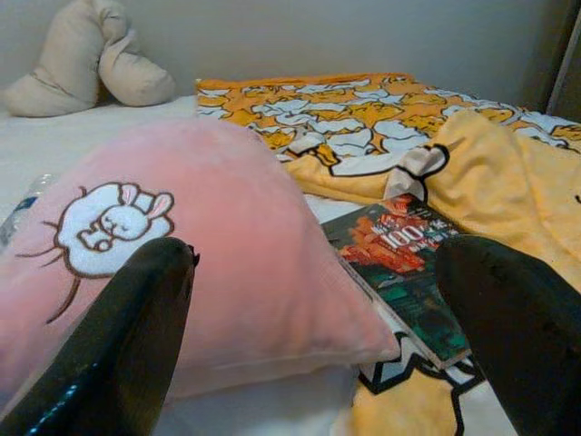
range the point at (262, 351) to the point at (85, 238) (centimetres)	12.5
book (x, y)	(404, 262)
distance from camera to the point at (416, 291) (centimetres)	33.0
